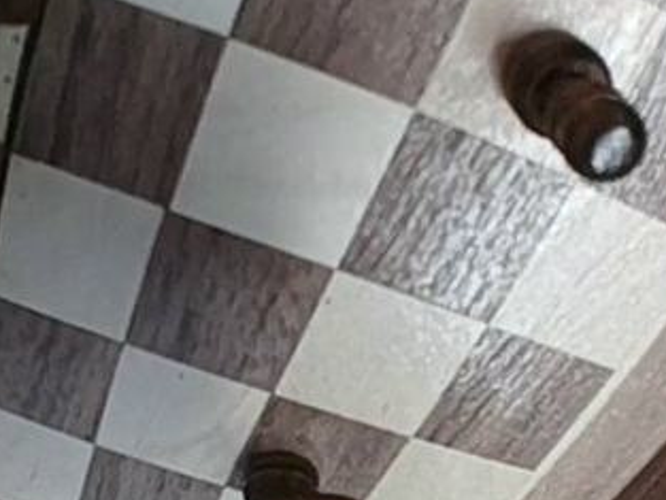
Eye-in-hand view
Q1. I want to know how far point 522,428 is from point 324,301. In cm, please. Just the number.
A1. 5.1

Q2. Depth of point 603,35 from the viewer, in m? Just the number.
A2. 0.099

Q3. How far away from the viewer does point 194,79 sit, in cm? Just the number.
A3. 10.4

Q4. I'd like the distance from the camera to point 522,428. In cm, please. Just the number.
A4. 13.9

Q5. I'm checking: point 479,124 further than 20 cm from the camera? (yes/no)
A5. No

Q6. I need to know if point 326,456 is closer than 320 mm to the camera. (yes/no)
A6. Yes

